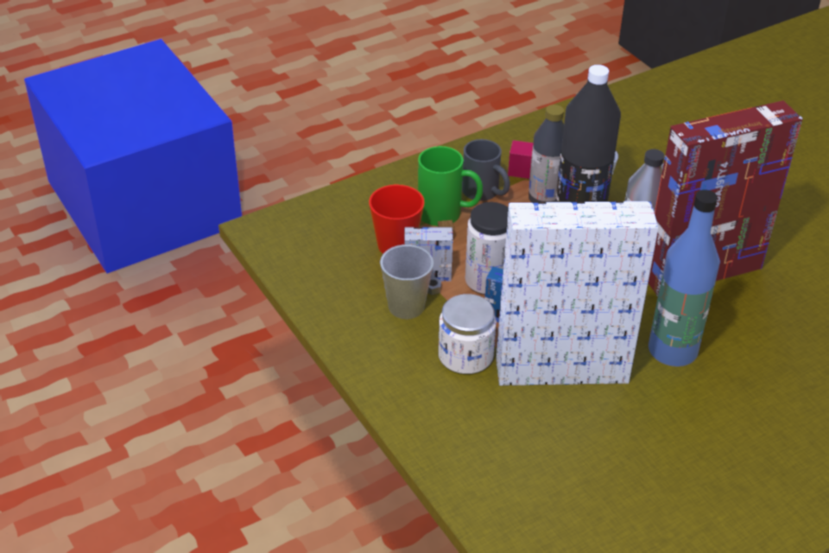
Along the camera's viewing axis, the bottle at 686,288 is 1.8m out.
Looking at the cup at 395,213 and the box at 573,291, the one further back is the cup.
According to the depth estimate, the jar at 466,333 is 1.8m from the camera.
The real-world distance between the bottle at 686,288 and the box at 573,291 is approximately 0.2m.
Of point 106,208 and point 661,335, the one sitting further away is point 106,208.
